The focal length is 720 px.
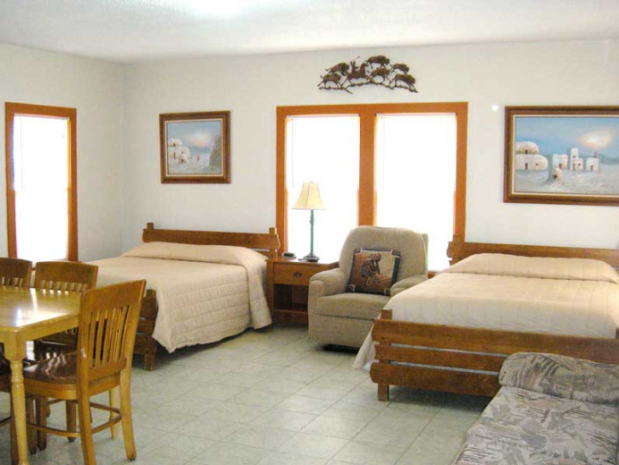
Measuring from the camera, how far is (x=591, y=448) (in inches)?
98.2

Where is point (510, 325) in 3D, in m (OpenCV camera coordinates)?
(1.16, 0.54, 4.15)

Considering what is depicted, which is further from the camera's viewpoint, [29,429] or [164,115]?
[164,115]

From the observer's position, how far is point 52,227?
677 cm

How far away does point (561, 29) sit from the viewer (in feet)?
17.7

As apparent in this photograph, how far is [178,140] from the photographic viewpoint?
7249mm

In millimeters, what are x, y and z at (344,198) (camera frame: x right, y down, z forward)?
(323, -319, 6652)

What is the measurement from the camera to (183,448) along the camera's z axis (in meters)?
3.67

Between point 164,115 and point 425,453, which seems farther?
point 164,115

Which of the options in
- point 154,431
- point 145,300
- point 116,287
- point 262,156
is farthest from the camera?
point 262,156

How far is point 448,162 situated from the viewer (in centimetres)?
626

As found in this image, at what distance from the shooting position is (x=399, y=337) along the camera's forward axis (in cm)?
434

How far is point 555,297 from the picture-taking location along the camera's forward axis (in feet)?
14.5

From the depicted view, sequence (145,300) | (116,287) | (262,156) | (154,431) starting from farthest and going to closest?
(262,156) → (145,300) → (154,431) → (116,287)

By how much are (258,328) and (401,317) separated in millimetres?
2180

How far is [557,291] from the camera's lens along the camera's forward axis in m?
4.61

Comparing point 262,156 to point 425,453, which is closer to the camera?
point 425,453

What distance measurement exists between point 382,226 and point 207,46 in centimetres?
222

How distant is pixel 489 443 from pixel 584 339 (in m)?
1.64

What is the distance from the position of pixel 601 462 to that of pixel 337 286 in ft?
11.6

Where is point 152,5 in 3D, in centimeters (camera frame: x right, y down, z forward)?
(-104, -150, 476)

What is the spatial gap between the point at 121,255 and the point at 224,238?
3.69 ft

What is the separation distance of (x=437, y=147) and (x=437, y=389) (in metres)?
2.66
